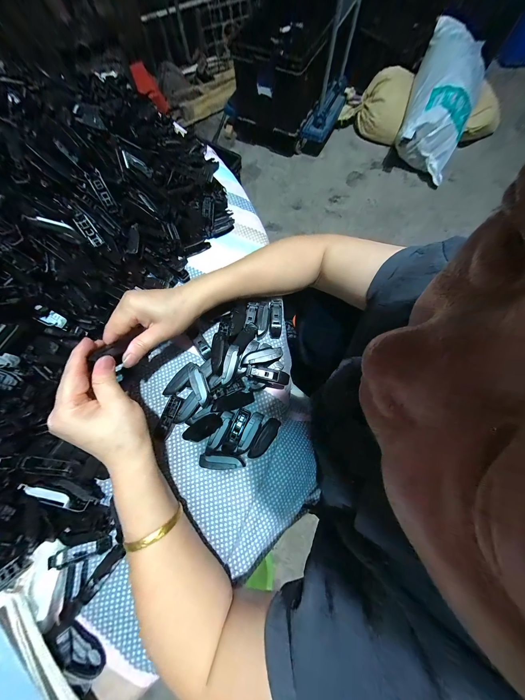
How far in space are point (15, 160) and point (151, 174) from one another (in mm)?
150

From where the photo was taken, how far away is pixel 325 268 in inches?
12.38

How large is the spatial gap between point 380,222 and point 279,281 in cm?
158.3

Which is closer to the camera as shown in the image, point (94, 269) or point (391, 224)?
point (94, 269)

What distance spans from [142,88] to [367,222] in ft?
5.863

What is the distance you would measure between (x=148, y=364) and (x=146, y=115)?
1.456 feet

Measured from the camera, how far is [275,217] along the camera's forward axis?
133.0cm

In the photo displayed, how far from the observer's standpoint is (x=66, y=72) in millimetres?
1512

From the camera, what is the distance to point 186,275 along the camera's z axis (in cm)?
34.5

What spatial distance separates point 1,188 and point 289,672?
0.526 metres

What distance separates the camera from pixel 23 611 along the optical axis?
223 mm

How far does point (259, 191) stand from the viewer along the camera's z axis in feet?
4.879

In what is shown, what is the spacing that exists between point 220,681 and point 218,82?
2.855 m

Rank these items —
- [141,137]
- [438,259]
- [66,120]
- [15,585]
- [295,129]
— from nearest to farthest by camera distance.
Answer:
[438,259] < [15,585] < [66,120] < [141,137] < [295,129]

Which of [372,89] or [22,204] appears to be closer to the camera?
[22,204]

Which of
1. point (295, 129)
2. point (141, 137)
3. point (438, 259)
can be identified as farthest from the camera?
point (295, 129)

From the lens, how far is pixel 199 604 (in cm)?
21.4

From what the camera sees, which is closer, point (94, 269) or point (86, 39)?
point (94, 269)

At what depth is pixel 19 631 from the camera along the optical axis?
0.701ft

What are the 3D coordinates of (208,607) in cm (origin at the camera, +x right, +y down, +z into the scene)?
(-5.2, 24.7, 21.6)

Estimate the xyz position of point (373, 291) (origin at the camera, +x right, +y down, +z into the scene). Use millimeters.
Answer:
(131, -70, 267)

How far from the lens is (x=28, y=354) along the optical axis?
0.268 metres

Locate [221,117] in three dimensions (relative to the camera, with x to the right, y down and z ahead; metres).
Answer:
(-0.288, -1.647, 1.598)
